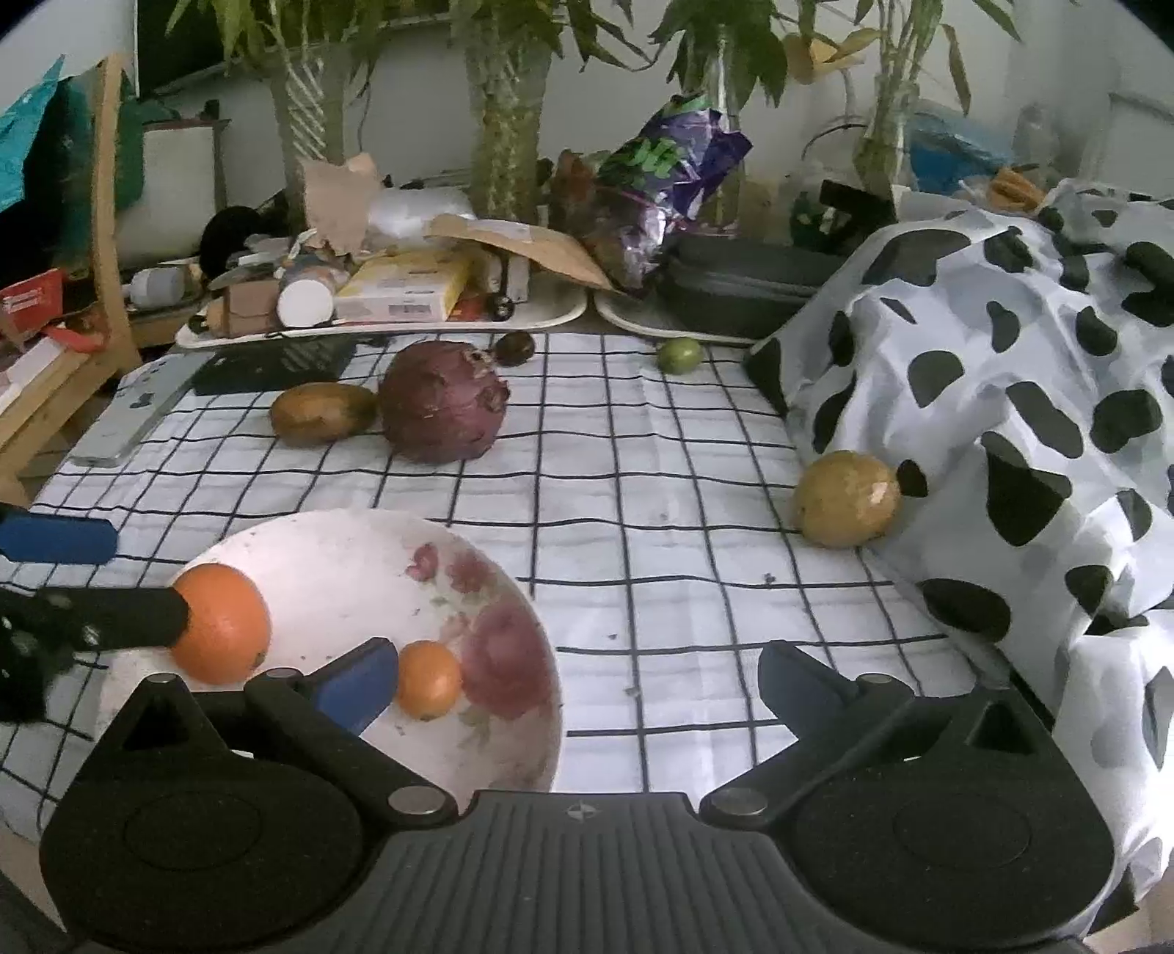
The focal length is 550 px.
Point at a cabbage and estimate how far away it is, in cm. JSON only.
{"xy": [443, 400], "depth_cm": 28.5}
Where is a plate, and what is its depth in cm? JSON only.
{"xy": [513, 741], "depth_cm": 19.3}
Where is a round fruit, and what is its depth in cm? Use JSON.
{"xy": [844, 499], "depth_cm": 26.7}
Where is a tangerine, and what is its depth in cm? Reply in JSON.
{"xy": [428, 679], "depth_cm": 19.5}
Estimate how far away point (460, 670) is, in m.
0.205
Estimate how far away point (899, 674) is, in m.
0.231
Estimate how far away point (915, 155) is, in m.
0.734
